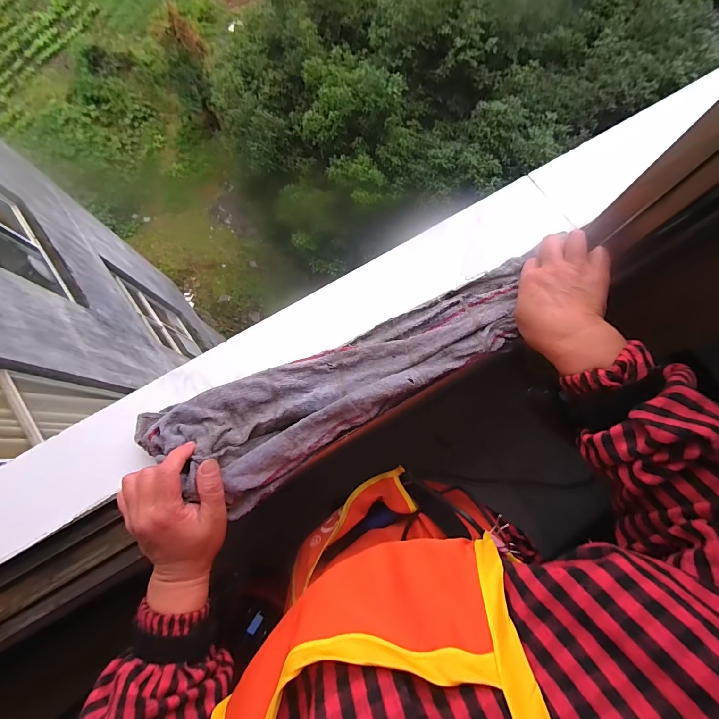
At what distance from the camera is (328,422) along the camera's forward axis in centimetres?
37.4

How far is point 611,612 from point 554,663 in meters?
0.041

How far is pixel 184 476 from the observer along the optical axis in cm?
34.4

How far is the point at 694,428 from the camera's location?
9.74 inches

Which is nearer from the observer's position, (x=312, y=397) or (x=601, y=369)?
(x=601, y=369)

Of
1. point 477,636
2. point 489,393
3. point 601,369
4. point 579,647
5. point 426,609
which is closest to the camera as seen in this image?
point 579,647

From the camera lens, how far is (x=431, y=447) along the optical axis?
136.6 centimetres

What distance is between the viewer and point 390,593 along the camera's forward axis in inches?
10.43

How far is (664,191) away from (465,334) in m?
0.192

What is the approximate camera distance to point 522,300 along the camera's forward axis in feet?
1.160

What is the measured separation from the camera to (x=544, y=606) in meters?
0.211

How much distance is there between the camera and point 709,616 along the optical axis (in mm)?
179

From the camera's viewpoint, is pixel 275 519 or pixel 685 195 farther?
pixel 275 519

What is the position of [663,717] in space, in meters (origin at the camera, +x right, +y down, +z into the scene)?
(0.135, 0.159, 0.160)

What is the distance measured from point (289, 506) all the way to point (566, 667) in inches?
39.98

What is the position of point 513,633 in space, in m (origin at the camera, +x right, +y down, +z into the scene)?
(0.087, 0.155, 0.204)

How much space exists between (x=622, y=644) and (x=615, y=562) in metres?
0.039

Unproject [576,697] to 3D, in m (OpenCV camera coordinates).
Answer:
(0.106, 0.165, 0.176)

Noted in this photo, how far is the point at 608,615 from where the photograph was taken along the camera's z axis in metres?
0.188

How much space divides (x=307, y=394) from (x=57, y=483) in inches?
11.79

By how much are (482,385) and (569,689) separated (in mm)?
1157

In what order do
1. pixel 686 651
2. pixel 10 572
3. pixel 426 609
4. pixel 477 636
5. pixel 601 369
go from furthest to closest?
pixel 10 572, pixel 601 369, pixel 426 609, pixel 477 636, pixel 686 651

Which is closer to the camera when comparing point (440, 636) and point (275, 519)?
point (440, 636)
